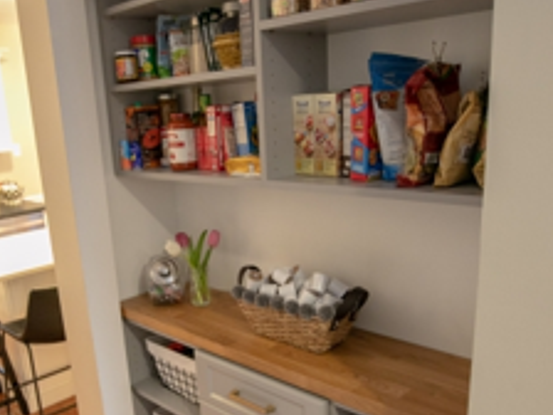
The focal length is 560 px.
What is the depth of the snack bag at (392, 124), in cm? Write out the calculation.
Endpoints: (409, 56), (384, 180)
Actual size ~ 26.7 cm
Size in the image = sqrt((409 - 384)**2 + (180 - 56)**2) = 126 px
Depth = focal length * actual size / size in the image = 560 * 26.7 / 126 = 118.7 cm
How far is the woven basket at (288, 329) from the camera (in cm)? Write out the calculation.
Endpoints: (238, 308), (352, 327)
Actual size ~ 31.1 cm
Size in the image = sqrt((352 - 238)**2 + (327 - 308)**2) = 116 px
Depth = focal length * actual size / size in the image = 560 * 31.1 / 116 = 150.1 cm
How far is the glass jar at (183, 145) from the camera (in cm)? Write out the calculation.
Endpoints: (178, 113), (183, 171)
Actual size ~ 17.8 cm
Size in the image = sqrt((183 - 178)**2 + (171 - 113)**2) = 58 px
Depth = focal length * actual size / size in the image = 560 * 17.8 / 58 = 171.9 cm
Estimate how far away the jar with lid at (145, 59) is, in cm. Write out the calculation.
Endpoints: (141, 33), (146, 79)
Actual size ~ 14.4 cm
Size in the image = sqrt((146 - 141)**2 + (79 - 33)**2) = 46 px
Depth = focal length * actual size / size in the image = 560 * 14.4 / 46 = 175.3 cm
